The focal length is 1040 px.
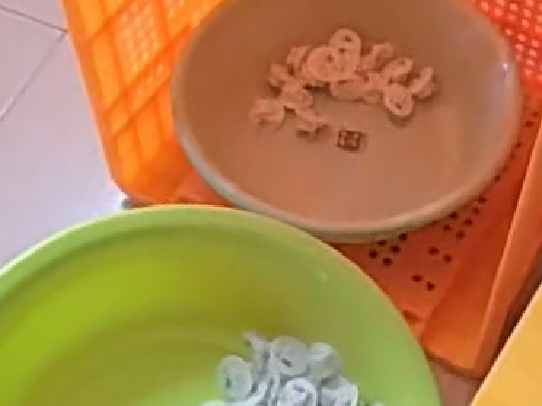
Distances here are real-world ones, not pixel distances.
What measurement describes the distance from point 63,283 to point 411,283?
31.1cm

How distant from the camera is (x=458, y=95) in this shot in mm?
972

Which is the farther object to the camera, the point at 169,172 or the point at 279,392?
the point at 169,172

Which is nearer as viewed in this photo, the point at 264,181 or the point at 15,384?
the point at 15,384

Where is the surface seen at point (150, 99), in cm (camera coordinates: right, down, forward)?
(-10.8, -9.4, 95.3)

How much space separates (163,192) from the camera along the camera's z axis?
3.336 feet

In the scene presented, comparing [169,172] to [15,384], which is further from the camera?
[169,172]

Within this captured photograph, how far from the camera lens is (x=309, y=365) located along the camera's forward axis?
0.795m

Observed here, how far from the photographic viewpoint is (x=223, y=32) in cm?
95.1

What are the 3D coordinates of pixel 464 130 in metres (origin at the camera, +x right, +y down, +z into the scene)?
(0.179, -0.068, 0.950)

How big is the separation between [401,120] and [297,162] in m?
0.112

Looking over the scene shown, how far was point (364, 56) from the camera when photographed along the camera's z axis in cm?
100.9

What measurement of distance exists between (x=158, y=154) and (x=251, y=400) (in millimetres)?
295

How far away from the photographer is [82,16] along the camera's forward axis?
0.813 m

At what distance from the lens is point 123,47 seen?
879 mm

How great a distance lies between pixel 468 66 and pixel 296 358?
0.327m

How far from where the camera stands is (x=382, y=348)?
75.9 centimetres

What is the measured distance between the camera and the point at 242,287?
32.46 inches

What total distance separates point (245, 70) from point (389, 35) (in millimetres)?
148

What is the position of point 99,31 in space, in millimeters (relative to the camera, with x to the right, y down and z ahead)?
(-135, -137, 838)

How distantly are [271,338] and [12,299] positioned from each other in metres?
0.199
